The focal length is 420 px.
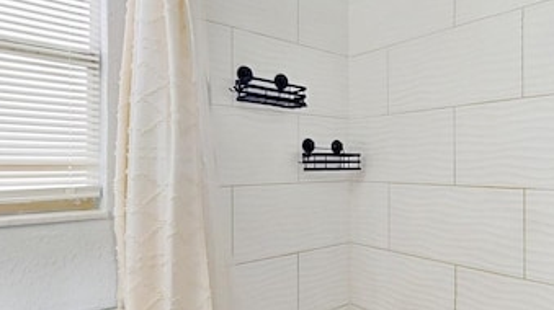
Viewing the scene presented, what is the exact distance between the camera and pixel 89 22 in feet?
4.23

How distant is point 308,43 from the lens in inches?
63.8

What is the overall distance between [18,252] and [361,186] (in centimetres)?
107

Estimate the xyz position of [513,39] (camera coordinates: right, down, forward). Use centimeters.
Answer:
(69, -34, 110)

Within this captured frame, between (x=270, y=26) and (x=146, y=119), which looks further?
(x=270, y=26)

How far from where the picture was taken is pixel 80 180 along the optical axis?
1.27 metres

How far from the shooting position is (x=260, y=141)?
151cm

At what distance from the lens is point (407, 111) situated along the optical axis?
144cm

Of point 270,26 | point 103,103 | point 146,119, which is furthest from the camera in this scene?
point 270,26

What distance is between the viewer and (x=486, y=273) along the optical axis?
117 centimetres

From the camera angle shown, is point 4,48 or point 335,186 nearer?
point 4,48

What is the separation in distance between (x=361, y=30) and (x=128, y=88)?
93cm

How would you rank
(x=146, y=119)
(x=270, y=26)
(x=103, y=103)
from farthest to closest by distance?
(x=270, y=26) → (x=103, y=103) → (x=146, y=119)

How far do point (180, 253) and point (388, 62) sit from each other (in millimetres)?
997

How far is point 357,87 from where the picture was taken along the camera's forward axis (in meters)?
1.67

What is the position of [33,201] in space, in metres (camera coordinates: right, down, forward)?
(-0.59, 0.12, 1.21)

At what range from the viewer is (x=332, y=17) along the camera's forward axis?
5.51 feet

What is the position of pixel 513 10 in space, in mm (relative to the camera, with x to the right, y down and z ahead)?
(686, -421, 1102)

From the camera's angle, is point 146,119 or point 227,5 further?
point 227,5

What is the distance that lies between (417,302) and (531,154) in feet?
2.19

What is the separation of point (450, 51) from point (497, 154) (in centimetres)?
38

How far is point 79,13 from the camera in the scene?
50.5 inches

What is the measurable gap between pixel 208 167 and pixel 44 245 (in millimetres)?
465
